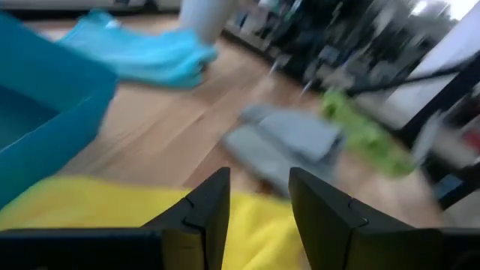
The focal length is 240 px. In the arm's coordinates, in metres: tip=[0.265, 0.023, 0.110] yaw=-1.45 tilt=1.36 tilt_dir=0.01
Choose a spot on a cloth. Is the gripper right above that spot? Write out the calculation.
Cloth: pixel (65, 202)
Going straight down, the gripper lands: below the image
Error right in the image ≈ -0.097 m
Error up in the image ≈ 0.036 m
Image right, in the arm's axes = (cos(yaw), sin(yaw)) = (cos(-1.45), sin(-1.45)) = (0.121, -0.993)
Image up, in the arm's axes = (-sin(yaw), cos(yaw)) = (0.993, 0.121)
Move = error right × image right + error up × image up = -0.097 × (0.121, -0.993) + 0.036 × (0.993, 0.121) = (0.024, 0.101) m
Goal = tip + move = (0.265, 0.023) + (0.024, 0.101) = (0.289, 0.124) m
Length of the move = √(0.024² + 0.101²) = 0.104 m
Lined up (within 0.02 m)? 0.104 ≥ 0.02, so no
